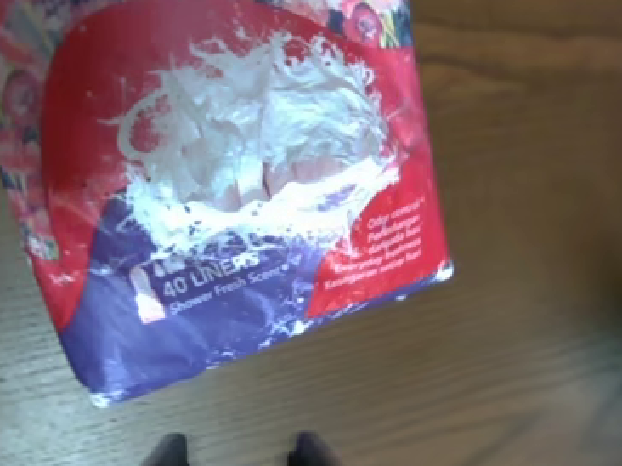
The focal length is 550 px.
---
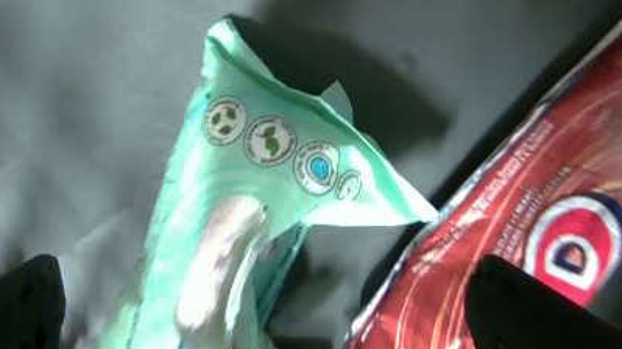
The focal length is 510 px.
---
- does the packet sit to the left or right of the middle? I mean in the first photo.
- left
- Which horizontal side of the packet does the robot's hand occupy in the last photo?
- left
